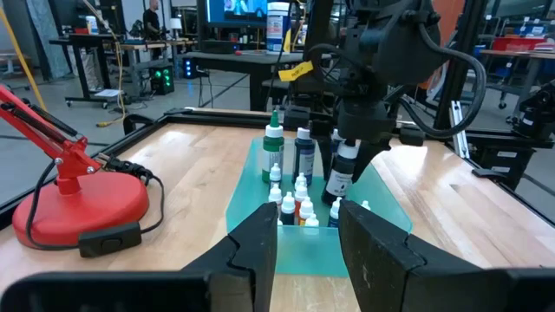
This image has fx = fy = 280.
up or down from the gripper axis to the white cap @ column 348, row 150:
Down.
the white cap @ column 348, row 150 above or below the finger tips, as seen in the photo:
Above.
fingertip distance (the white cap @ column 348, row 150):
26.0 centimeters.
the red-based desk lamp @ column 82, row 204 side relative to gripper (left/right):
Left.
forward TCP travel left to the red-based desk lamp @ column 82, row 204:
21.6 centimeters.
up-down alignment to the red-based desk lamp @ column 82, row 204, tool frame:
Down by 12.0 centimeters.
